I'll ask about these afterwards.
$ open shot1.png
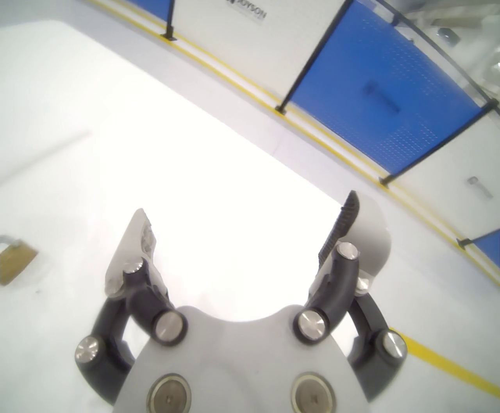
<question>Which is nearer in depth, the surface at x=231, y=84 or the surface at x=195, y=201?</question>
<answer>surface at x=195, y=201</answer>
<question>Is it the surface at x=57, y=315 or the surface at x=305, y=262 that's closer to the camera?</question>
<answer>surface at x=57, y=315</answer>
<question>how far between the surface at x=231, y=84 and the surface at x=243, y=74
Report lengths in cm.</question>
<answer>24</answer>
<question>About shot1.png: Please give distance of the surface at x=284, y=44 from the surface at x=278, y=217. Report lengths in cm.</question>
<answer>193</answer>
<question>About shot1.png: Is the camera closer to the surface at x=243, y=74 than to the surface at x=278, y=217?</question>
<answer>Nope.</answer>
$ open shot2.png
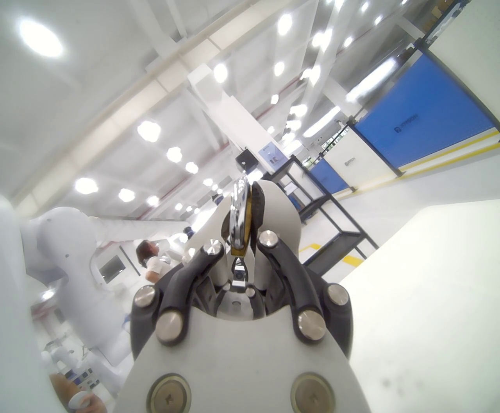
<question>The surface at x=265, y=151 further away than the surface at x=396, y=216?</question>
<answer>Yep.</answer>
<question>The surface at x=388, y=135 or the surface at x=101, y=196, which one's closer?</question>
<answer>surface at x=388, y=135</answer>
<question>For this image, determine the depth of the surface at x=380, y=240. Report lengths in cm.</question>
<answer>184</answer>
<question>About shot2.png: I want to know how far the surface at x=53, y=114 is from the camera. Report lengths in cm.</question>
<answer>214</answer>
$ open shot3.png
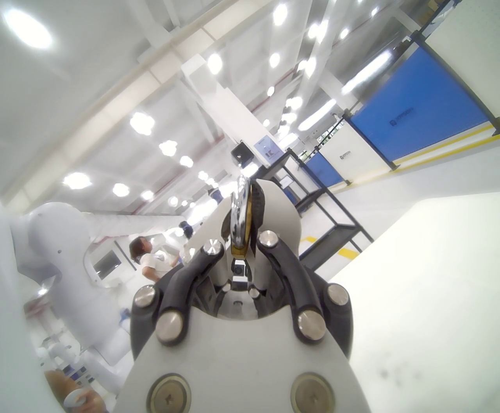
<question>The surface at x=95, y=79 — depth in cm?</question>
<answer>222</answer>
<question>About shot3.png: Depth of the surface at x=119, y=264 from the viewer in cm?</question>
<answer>476</answer>
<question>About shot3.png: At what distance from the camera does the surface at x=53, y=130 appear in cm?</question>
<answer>232</answer>
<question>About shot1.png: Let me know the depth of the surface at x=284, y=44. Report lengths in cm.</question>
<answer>163</answer>
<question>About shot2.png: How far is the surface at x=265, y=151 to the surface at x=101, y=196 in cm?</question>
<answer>330</answer>
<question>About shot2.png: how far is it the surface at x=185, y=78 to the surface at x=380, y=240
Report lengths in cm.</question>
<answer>310</answer>
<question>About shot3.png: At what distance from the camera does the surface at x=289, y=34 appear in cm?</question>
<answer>343</answer>
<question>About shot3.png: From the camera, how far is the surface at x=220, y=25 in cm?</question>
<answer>244</answer>
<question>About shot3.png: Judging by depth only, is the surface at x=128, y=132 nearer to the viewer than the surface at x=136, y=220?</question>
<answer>Yep.</answer>
